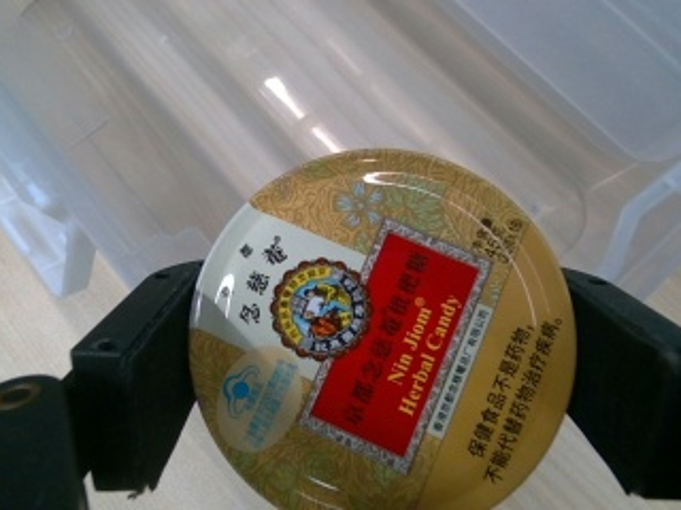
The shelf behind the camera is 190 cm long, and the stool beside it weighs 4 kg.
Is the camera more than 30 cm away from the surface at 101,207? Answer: nope
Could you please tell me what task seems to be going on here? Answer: The gripper seems to be holding a round candy tin above a clear plastic container, perhaps to put it in or take it out.
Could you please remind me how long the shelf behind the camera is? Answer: It is 190 cm long.
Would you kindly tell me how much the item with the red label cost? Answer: I'm sorry, but I can't tell its price from the photo.
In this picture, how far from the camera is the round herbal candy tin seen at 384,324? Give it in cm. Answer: about 7.0 cm
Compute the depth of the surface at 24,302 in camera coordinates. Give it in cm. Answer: about 22.2 cm
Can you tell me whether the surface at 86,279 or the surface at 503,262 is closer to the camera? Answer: the surface at 503,262
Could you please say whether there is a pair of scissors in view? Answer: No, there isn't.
